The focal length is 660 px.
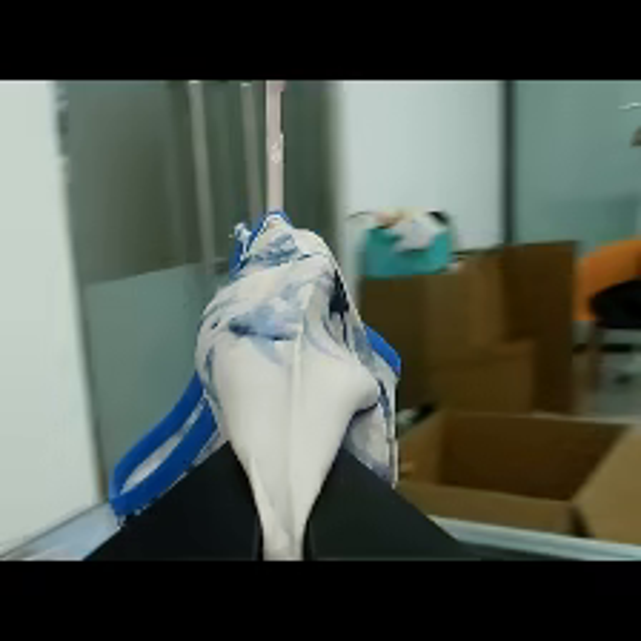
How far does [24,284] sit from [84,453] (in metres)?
0.424

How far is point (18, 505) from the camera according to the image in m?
1.439

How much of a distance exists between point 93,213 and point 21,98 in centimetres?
38.7

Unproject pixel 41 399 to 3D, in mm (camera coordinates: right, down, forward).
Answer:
(-524, 97, 1462)

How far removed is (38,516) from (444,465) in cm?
89.9

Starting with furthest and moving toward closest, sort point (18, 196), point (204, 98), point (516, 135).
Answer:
point (516, 135), point (204, 98), point (18, 196)

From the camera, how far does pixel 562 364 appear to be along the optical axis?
5.861ft

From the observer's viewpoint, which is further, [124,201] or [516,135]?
[516,135]

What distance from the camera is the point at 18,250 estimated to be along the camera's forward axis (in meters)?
1.395

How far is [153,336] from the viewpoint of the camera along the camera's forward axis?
199.1cm

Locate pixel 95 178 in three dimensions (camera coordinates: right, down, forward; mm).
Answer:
(-470, -458, 1703)

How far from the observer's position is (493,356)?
5.704 ft

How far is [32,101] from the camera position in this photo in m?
1.380

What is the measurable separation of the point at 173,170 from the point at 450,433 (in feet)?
3.583

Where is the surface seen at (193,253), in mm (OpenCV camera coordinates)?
(-253, -308, 1971)

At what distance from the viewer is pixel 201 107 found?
190.7cm

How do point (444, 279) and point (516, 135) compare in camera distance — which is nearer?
point (444, 279)

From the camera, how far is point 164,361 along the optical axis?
204.4 centimetres

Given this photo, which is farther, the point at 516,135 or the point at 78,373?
the point at 516,135

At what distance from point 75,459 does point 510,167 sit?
91.02 inches

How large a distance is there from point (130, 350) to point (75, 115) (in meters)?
0.660

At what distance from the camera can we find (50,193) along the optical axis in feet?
4.718

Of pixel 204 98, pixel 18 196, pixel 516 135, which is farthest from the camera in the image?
pixel 516 135
